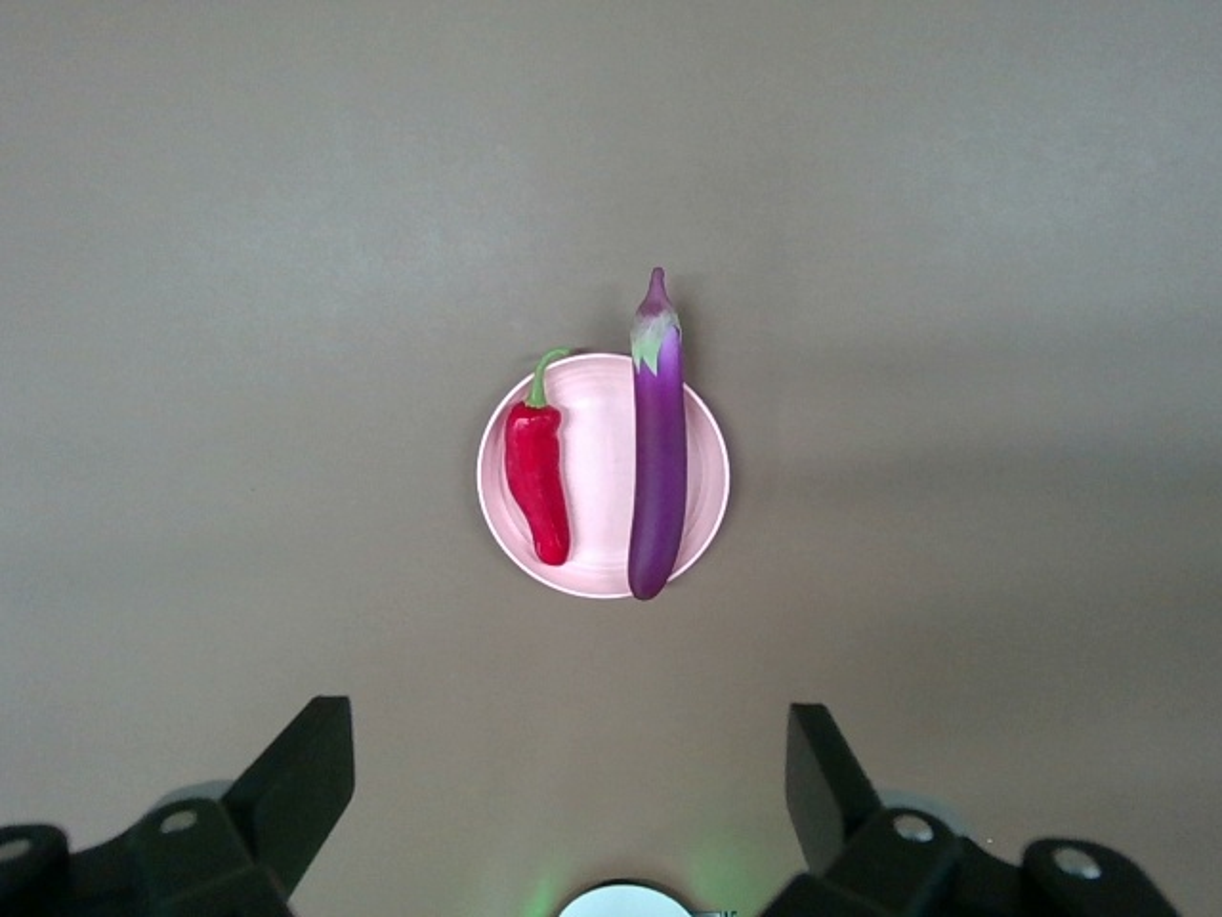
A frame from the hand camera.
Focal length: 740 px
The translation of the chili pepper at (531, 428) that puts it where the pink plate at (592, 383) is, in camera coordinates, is 4.5 cm right, 3.8 cm up and 2.9 cm forward.
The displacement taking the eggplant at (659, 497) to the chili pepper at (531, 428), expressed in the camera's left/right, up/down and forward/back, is 9.5 cm left, 5.1 cm up and 1.5 cm forward.
